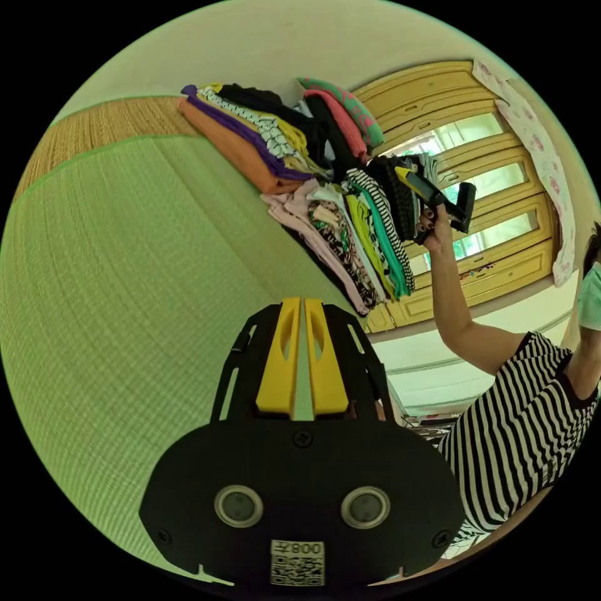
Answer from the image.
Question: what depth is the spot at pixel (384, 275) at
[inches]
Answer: 21.6 inches

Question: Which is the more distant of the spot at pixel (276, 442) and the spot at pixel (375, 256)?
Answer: the spot at pixel (375, 256)

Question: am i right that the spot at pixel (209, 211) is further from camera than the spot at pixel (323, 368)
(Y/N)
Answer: Y

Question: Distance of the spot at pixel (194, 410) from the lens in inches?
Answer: 7.3 inches

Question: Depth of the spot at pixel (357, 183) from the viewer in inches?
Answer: 17.6 inches

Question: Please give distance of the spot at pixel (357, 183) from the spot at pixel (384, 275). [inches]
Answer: 12.2 inches

